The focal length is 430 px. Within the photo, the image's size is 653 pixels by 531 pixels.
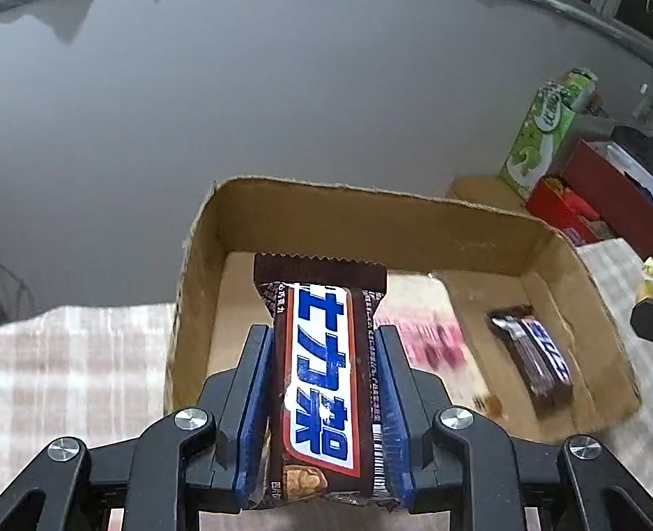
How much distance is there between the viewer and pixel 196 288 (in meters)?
0.22

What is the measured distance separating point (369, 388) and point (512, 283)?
0.26 meters

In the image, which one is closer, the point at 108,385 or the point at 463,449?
the point at 463,449

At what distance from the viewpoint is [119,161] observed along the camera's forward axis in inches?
23.43

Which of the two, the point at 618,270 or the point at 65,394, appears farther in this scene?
the point at 618,270

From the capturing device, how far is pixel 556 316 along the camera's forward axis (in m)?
0.29

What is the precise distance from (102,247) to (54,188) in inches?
5.91

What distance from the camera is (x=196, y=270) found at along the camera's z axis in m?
0.22

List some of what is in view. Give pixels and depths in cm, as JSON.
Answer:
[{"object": "cardboard box", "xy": [388, 210], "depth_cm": 28.5}, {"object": "brown chocolate bar", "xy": [322, 378], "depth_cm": 10.7}]

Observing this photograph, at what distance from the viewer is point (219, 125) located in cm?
61.6

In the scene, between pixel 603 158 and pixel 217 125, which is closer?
pixel 217 125

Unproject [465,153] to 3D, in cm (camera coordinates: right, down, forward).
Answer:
(29.4, -23.2, 85.2)

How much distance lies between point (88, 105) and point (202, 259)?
441 mm

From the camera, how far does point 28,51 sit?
1.366ft

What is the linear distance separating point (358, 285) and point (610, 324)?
0.686 feet

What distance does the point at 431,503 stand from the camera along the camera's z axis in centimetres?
7.2

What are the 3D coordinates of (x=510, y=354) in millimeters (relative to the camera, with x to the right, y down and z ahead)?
(125, 63, 272)

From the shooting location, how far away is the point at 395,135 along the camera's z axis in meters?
0.75
